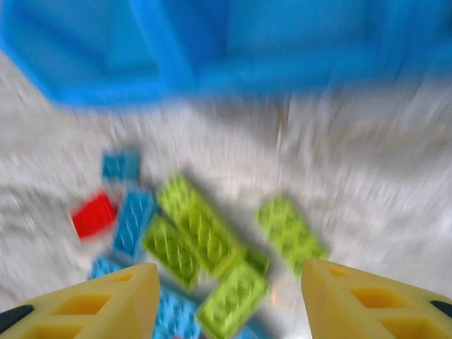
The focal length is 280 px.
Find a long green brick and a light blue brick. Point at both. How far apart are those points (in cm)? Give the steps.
Long green brick: at (233, 303), depth ≈ 21.8 cm
Light blue brick: at (138, 208), depth ≈ 26.5 cm
Difference in the image plane ≈ 11.3 cm
Depth difference = 26.5 − 21.8 = 4.7 cm
Straight-line distance = √(difference in the image plane² + depth difference²) = √(11.3² + 4.7²) = 12.2 cm
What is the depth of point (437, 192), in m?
0.20
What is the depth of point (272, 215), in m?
0.23
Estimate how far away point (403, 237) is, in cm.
20.4
